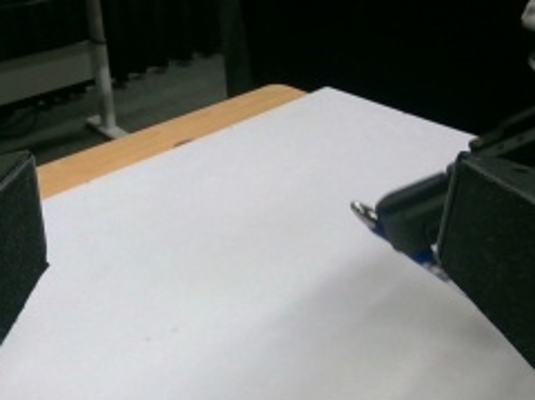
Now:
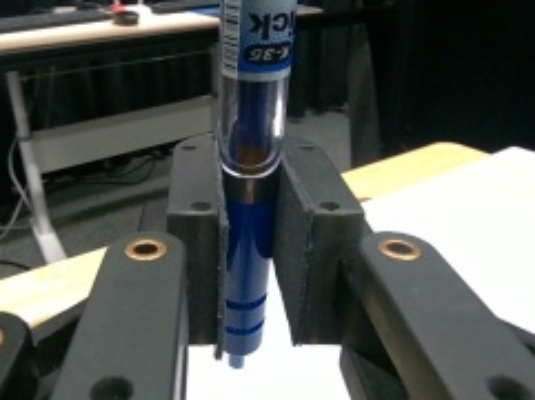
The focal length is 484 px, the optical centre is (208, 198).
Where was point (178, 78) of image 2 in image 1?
[56, 24]
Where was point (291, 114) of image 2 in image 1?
[178, 57]
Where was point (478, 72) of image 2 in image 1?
[332, 14]
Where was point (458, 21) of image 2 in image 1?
out of view
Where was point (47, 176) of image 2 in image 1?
out of view
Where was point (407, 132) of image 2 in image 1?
[276, 73]
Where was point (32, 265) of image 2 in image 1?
out of view
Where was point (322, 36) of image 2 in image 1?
out of view
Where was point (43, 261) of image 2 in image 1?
out of view
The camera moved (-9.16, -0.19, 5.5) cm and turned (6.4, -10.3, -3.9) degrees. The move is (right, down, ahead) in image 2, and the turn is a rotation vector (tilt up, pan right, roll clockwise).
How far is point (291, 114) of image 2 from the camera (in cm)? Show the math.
Match in image 1: (178, 57)
Lens distortion: small
Corrected for the turn = (178, 57) rotated by (-6.4, 10.3, 3.9) degrees = (273, 115)
Parallax in x = 273 − 291 = -18 px
Pixels from centre = 273 − 208 = 65 px
Depth = (focal length × move right − pixels from centre × move ahead) ÷ parallax = (484 × (-9.16) − 65 × 5.5) ÷ (-18) = (-4433.44 − 357.5) ÷ (-18) = -4790.94 ÷ (-18) = 266.2 cm
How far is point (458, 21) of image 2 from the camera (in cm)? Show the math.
Match in image 1: out of view, so can't triangulate
Depth ≈ 130.9 cm
